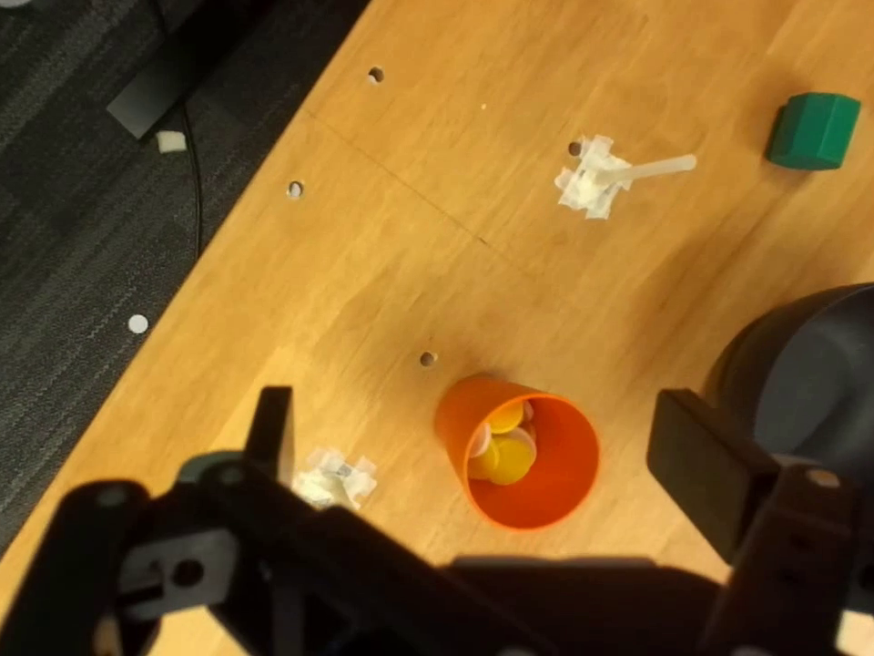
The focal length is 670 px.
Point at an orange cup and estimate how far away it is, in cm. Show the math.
Location: (529, 504)
Edge pixels: (437, 432), (594, 481)
Apparent size = sqrt((594 - 437)**2 + (481 - 432)**2) = 164 px
True size ~ 9.1 cm
Depth = focal length * true size / apparent size = 670 * 9.1 / 164 = 37.2 cm
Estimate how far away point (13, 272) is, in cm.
108.3
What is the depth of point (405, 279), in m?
0.413
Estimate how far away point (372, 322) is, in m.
0.415
